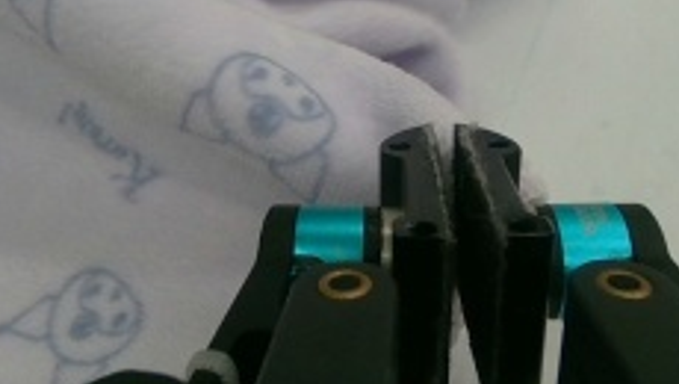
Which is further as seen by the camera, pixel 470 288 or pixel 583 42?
pixel 583 42

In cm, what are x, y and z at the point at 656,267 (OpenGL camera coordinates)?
(3.9, -0.9, -7.7)

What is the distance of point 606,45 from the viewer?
0.177 meters

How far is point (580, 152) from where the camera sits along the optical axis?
0.519ft

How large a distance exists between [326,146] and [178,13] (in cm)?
3.7

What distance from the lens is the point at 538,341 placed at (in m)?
0.081

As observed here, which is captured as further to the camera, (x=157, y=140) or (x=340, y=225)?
(x=157, y=140)

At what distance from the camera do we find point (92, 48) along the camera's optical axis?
0.390ft

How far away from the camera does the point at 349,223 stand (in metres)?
0.085

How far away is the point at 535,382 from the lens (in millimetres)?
82

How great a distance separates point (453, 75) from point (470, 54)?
0.026 metres

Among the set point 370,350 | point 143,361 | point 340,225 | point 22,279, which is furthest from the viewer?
point 22,279

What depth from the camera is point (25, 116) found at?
0.447 ft

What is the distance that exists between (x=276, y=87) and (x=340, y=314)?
0.186 feet

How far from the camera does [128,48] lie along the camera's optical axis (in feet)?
0.380

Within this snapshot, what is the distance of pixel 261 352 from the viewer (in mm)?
73

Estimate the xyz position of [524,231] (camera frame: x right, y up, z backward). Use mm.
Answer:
(23, -5, -79)

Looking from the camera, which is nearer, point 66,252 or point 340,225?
point 340,225

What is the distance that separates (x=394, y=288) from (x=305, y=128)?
0.153 feet

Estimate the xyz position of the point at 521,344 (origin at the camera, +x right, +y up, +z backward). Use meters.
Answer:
(0.023, -0.019, -0.081)

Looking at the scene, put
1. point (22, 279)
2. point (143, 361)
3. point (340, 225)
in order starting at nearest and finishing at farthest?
point (340, 225) < point (143, 361) < point (22, 279)

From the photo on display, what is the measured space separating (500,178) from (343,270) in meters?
0.029

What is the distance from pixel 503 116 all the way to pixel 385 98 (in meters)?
0.059
